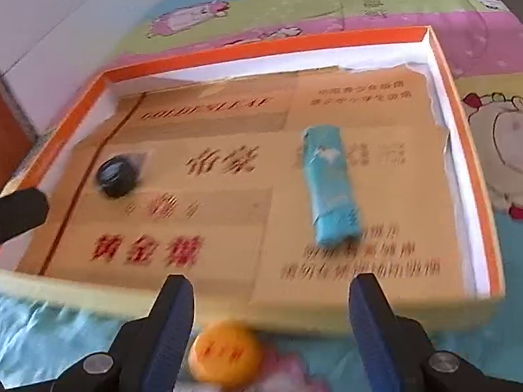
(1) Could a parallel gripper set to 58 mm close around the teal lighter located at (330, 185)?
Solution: Yes
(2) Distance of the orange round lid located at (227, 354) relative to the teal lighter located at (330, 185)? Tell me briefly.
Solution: About 104 mm apart.
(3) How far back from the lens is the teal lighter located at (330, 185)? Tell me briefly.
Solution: 219 mm from the camera.
